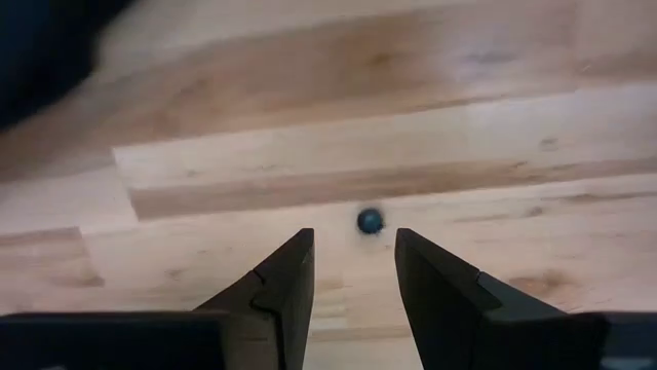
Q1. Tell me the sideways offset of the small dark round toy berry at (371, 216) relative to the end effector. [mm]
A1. Right by 11 mm.

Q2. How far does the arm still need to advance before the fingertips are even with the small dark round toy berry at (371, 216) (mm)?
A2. 60 mm.

